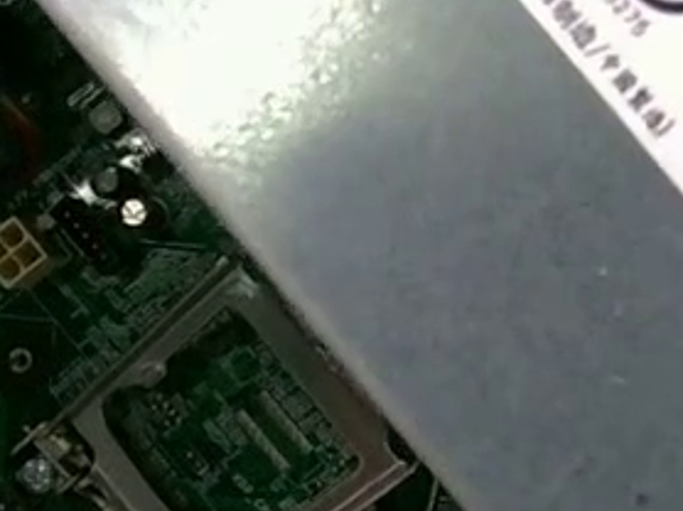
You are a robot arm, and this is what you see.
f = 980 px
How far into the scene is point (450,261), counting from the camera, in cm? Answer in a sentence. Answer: The distance between the lens and point (450,261) is 4.9 centimetres.
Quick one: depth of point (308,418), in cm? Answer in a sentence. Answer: Measured from the camera, point (308,418) is 19.1 centimetres away.
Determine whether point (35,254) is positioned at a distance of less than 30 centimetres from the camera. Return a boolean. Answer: True
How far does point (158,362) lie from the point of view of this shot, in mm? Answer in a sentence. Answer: The range from the camera to point (158,362) is 192 millimetres.
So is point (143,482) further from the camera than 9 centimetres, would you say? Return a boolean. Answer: True
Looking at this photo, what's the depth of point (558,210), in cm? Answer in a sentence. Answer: Looking through the camera, point (558,210) is about 4.9 centimetres away.
